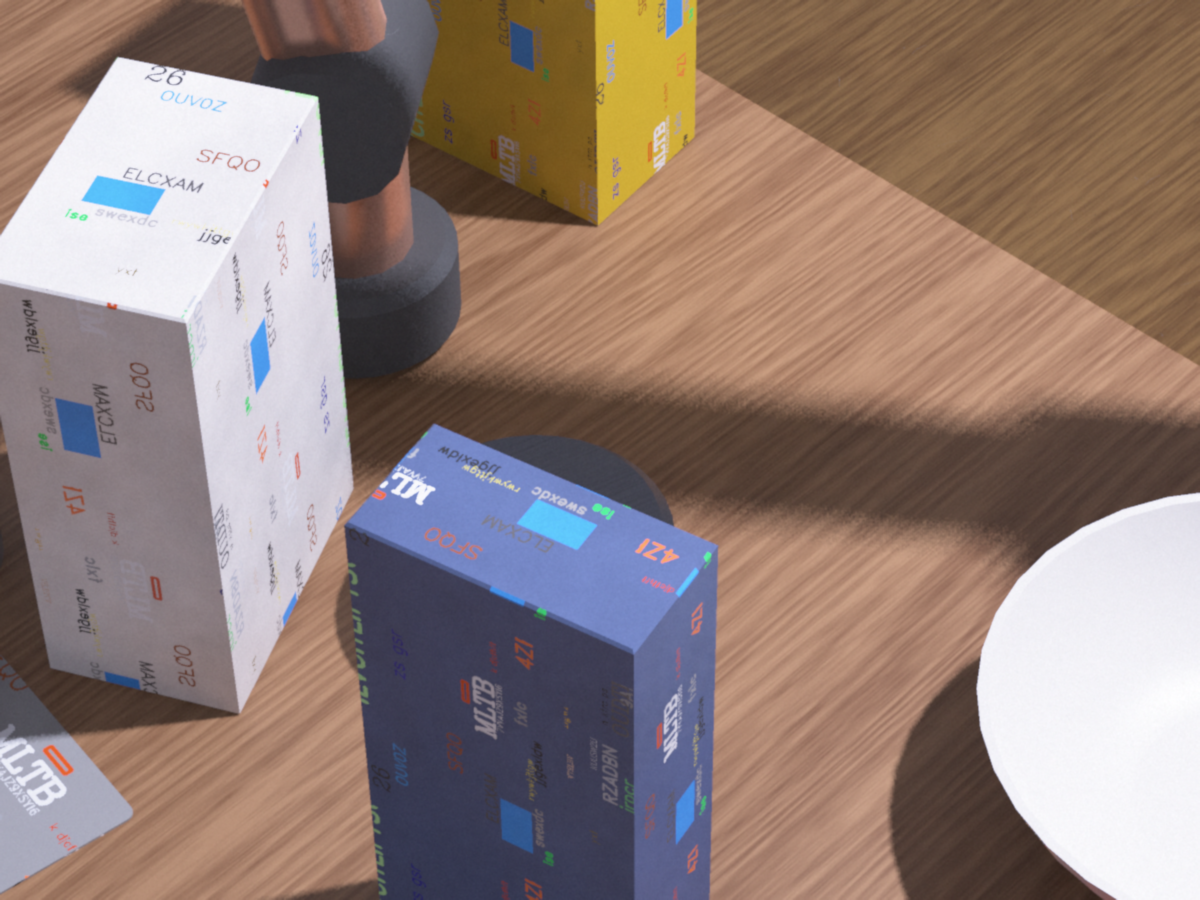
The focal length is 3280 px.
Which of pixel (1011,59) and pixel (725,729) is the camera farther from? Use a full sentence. Comparing how far pixel (1011,59) and pixel (725,729) are from the camera, the farther is pixel (1011,59).
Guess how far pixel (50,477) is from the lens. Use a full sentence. The photo places pixel (50,477) at a depth of 92.2 cm.
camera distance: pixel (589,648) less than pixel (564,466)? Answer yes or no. Yes.
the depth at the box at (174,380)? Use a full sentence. The z-distance from the camera to the box at (174,380) is 87.6 cm.
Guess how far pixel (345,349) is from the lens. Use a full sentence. The camera sees pixel (345,349) at a depth of 105.8 cm.
